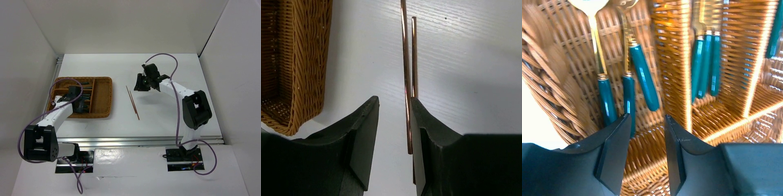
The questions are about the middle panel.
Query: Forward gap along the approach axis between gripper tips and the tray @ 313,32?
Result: 129 mm
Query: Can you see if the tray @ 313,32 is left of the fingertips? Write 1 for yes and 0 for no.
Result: 1
